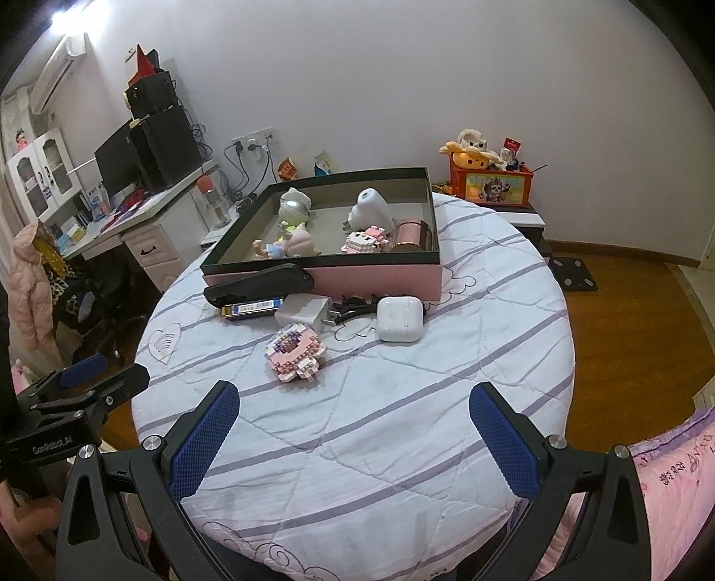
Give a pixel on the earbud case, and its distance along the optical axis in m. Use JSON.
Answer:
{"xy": [399, 320], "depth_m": 0.240}

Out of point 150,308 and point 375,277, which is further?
point 150,308

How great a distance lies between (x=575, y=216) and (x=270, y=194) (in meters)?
1.546

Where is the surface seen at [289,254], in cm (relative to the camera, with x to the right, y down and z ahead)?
(-7.6, -6.3, 32.6)

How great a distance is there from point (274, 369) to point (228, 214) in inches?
45.44

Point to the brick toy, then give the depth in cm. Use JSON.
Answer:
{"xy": [295, 351], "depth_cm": 23.3}

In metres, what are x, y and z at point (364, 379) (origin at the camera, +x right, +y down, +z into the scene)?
(0.010, 0.061, 0.225)

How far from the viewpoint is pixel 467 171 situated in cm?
87.3

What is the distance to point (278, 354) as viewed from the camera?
0.235 metres

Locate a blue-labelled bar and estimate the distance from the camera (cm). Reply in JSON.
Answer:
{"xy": [253, 309], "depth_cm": 29.2}

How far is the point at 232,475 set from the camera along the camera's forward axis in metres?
0.179

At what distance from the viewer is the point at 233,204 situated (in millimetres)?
1288

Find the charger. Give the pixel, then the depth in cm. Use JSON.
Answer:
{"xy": [300, 312], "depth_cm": 27.0}

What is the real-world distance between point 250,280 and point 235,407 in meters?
0.190

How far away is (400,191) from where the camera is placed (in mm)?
414

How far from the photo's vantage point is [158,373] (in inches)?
10.45

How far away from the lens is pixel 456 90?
81.3 cm

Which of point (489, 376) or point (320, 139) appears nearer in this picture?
point (489, 376)

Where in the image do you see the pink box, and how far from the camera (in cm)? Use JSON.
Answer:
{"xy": [358, 275], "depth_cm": 26.6}

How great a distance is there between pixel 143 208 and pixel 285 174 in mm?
655

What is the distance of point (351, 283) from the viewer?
274mm

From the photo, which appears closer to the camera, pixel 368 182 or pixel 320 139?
pixel 368 182

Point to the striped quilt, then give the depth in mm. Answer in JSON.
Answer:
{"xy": [402, 425], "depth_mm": 190}
